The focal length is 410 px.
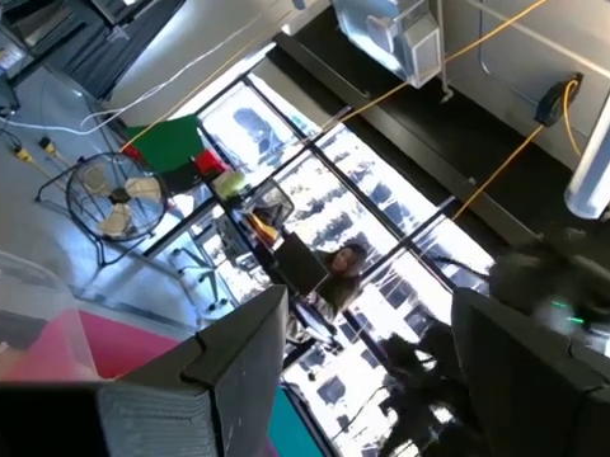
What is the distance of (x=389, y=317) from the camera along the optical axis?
357.3 cm

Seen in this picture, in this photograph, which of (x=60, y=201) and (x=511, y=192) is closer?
(x=60, y=201)

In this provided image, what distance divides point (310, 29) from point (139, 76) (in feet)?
6.885

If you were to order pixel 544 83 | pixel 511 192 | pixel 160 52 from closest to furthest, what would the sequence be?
1. pixel 544 83
2. pixel 511 192
3. pixel 160 52

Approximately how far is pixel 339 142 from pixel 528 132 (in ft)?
6.083

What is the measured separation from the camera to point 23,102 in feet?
10.958

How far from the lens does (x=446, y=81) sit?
4.205 metres

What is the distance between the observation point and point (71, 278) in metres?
2.225

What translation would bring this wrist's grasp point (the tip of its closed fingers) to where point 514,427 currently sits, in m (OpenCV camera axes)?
(0.022, 0.017, -0.035)

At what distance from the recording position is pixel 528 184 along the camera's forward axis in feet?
11.612

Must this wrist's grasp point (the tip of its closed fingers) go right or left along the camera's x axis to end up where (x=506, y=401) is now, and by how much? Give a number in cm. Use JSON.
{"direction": "right", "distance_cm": 2.2}

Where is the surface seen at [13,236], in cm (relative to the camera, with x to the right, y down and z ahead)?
(-140.3, 4.1, 205.8)

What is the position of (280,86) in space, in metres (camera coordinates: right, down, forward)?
(-0.287, -1.701, 4.979)

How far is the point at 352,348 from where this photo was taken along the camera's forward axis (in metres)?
3.555

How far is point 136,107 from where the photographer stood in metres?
4.871

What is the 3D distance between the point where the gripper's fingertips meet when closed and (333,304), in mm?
2705

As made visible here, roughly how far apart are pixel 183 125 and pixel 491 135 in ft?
11.264

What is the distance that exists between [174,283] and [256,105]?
254.7cm

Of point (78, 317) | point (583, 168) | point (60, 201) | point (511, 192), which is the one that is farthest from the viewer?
point (511, 192)

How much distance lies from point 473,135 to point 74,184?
3371mm

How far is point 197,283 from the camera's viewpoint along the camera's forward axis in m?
3.676

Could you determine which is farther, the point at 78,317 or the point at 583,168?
the point at 583,168

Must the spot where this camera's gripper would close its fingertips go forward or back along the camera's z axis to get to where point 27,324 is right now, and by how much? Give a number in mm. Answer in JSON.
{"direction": "forward", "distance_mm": 232}

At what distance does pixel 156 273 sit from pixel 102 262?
0.638 m

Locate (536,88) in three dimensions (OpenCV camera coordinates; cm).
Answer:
(186.9, -113.1, 318.7)

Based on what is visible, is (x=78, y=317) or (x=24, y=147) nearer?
(x=78, y=317)

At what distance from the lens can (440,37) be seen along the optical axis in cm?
366.5
